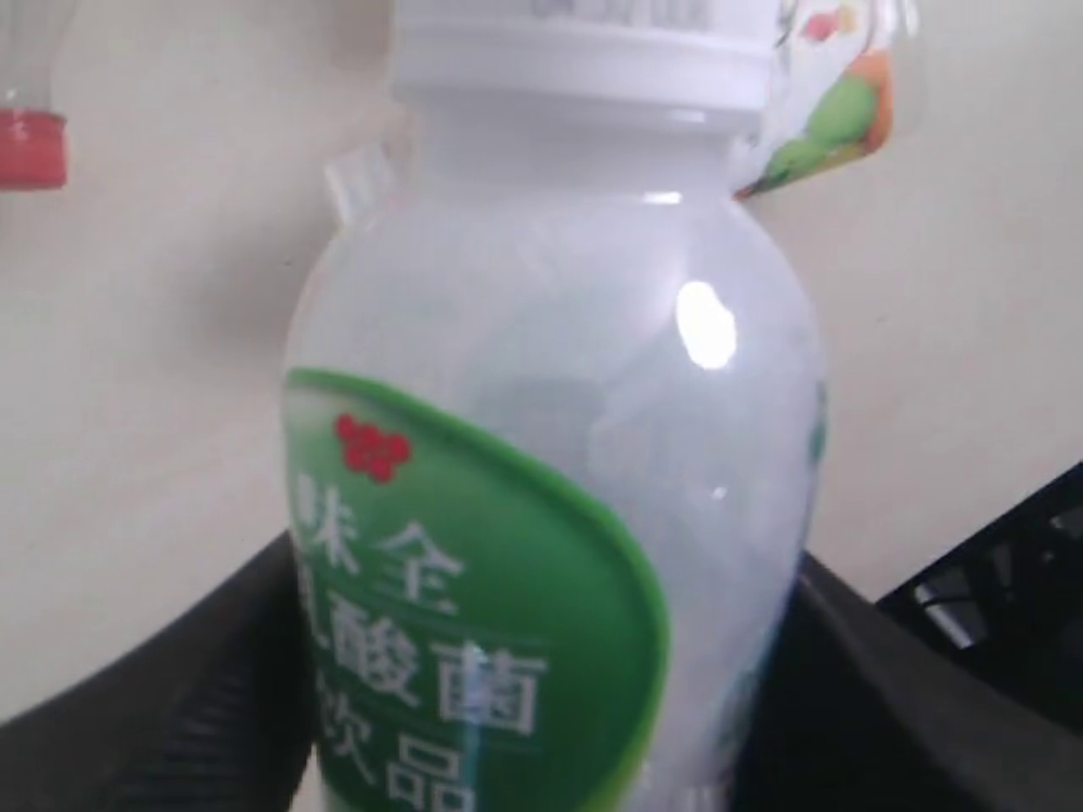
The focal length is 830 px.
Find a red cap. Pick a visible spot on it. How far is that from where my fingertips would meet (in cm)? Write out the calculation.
Where the fingertips would meet: pixel (549, 590), depth ≈ 12.0 cm
Red cap: pixel (31, 134), depth ≈ 21.4 cm
Ahead = object depth − fingertip depth = 21.4 − 12.0 = 9.4 cm
Right of the fingertips ≈ -13.0 cm
Down from the fingertips ≈ -9.1 cm
Total distance = √(ahead² + right² + down²) = √(9.4² + (-13.0)² + (-9.1)²) = 18.4 cm
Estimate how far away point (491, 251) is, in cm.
7.9
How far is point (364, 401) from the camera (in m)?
0.08
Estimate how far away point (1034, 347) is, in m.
0.35
